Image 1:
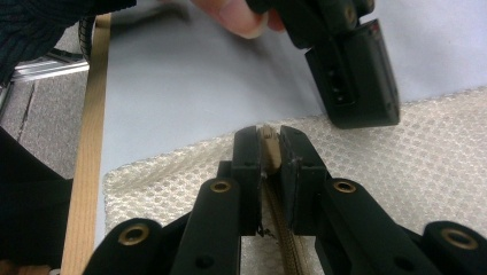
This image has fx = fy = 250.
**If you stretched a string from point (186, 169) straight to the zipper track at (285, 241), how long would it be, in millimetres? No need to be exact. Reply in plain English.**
The direct distance between point (186, 169) and the zipper track at (285, 241) works out to 51 millimetres.

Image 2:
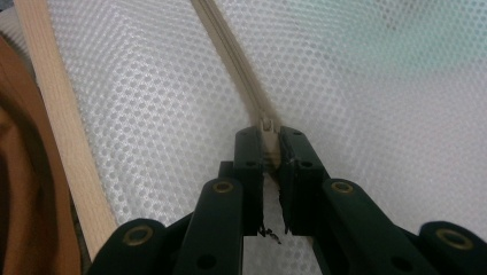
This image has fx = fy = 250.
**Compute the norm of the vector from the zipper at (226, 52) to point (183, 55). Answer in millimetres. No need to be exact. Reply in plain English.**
From the zipper at (226, 52) to point (183, 55) it is 24 millimetres.

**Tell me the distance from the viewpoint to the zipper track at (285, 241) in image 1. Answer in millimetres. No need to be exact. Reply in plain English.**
The depth of the zipper track at (285, 241) in image 1 is 88 millimetres.

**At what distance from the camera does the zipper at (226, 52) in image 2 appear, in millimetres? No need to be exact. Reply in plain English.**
The range from the camera to the zipper at (226, 52) in image 2 is 138 millimetres.

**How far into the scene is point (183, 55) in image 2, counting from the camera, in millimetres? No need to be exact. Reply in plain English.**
Point (183, 55) in image 2 lies at roughly 136 millimetres from the camera.

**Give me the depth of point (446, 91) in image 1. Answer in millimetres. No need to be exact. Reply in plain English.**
Along the camera's viewing axis, point (446, 91) in image 1 is 122 millimetres out.

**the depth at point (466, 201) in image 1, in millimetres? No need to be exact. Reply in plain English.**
Point (466, 201) in image 1 appears at a camera distance of 96 millimetres.

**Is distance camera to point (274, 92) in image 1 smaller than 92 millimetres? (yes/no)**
No

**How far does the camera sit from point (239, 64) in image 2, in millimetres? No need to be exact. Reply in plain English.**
Relative to the camera, point (239, 64) in image 2 sits at a depth of 136 millimetres.

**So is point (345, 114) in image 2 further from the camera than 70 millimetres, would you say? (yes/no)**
Yes

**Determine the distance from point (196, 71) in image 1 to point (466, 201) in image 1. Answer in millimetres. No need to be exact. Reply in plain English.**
Point (466, 201) in image 1 lies at a distance from point (196, 71) in image 1 of about 141 millimetres.

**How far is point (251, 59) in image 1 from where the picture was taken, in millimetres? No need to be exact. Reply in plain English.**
The z-distance from the camera to point (251, 59) in image 1 is 148 millimetres.

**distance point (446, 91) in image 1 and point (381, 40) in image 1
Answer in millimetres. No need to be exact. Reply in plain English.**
Measured point to point, point (446, 91) in image 1 and point (381, 40) in image 1 are 66 millimetres apart.

